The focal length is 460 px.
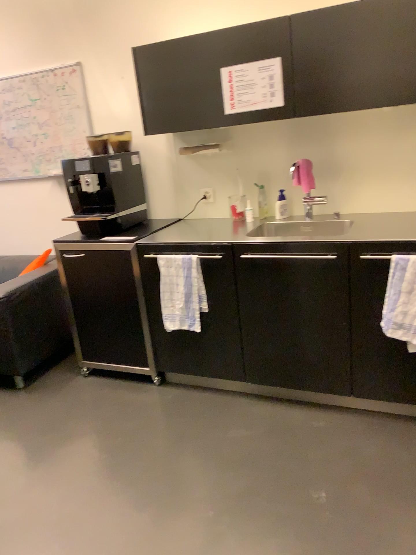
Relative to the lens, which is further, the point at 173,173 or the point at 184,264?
the point at 173,173

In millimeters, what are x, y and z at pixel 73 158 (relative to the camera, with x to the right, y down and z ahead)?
(-812, -689, 2799)

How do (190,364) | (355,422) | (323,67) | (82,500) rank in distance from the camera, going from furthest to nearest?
(190,364), (355,422), (323,67), (82,500)

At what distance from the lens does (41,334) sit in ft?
9.69

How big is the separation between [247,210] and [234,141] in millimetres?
416

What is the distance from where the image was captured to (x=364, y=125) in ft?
7.94

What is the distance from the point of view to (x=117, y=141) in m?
2.87

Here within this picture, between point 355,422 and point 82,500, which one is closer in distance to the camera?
point 82,500

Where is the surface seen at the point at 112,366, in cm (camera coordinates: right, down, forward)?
(-59, 59, 285)

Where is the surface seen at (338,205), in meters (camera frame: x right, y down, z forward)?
(0.74, -0.37, 2.60)

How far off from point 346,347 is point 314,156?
107 cm

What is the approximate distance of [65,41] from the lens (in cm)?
295

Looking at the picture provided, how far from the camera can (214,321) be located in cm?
244

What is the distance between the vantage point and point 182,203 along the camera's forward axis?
2.98 m

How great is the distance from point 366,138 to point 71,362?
236cm

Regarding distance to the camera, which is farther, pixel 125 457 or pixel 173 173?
pixel 173 173

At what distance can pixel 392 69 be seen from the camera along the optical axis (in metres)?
1.99

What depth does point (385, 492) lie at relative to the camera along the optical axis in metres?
1.79

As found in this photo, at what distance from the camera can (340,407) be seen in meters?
2.33

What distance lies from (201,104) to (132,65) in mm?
624

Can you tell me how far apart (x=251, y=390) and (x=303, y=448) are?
1.63 ft

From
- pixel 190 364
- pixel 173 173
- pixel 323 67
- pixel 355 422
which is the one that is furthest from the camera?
pixel 173 173

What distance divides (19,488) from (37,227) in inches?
80.6
